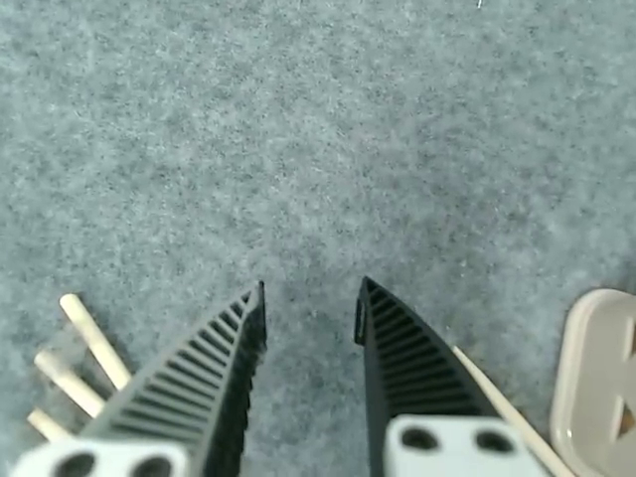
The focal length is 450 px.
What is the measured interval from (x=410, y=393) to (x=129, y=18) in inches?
6.67

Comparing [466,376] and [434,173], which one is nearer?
[466,376]

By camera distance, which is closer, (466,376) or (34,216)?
(466,376)

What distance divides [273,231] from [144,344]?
0.06 metres

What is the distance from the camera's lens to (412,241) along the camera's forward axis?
0.17 m

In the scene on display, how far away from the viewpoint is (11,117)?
159 millimetres

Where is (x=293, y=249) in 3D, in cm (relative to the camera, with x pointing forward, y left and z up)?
(16.4, 0.9, -0.4)

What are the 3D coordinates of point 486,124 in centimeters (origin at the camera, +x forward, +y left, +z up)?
(18.6, -7.0, 4.7)

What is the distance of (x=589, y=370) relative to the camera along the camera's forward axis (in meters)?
0.16

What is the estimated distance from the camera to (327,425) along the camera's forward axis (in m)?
0.15

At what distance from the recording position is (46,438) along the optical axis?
141 millimetres

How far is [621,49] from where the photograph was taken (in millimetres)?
204

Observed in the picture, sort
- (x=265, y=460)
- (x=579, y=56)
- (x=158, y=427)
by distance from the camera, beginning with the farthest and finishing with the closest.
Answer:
1. (x=579, y=56)
2. (x=265, y=460)
3. (x=158, y=427)

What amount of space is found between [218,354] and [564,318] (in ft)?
0.46

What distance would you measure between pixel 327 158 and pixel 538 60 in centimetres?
10.6

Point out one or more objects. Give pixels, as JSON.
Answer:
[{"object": "thin chopstick", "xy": [503, 402]}]

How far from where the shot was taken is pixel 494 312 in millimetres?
171

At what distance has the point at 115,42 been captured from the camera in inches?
6.71
